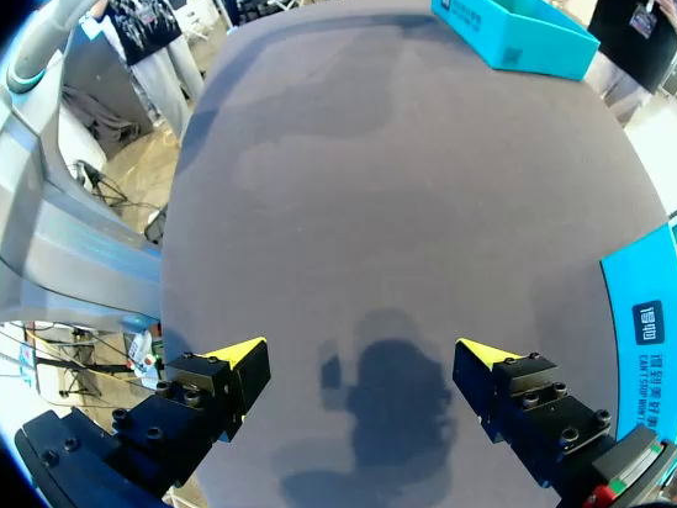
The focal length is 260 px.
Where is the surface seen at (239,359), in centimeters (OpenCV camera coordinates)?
(-3.9, 4.0, 8.9)

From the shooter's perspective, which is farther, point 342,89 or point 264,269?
point 342,89

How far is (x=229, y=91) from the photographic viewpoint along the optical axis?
451mm

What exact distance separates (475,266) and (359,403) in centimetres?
19.9

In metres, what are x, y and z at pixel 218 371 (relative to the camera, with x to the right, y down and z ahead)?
(-0.040, 0.038, 0.073)

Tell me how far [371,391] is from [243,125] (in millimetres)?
453

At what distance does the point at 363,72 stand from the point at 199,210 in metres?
0.37

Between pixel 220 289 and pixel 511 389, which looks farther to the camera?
pixel 220 289

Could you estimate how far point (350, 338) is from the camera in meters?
0.27

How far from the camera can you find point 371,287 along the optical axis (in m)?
0.28

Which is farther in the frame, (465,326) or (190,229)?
(190,229)

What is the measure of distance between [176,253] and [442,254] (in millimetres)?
375

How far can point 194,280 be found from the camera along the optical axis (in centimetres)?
32.7

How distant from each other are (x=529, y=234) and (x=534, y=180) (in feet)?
0.29

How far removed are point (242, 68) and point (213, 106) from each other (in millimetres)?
141

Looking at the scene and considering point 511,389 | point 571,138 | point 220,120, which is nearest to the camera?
point 511,389

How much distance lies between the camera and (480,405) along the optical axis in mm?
75

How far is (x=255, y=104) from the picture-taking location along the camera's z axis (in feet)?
1.36

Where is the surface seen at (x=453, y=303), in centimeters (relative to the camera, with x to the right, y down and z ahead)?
(12.3, 5.5, 25.7)

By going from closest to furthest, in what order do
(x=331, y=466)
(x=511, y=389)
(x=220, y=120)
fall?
(x=511, y=389), (x=331, y=466), (x=220, y=120)

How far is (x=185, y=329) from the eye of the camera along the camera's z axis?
12.14 inches

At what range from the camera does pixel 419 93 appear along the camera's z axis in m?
0.35

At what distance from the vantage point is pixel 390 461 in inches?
8.56
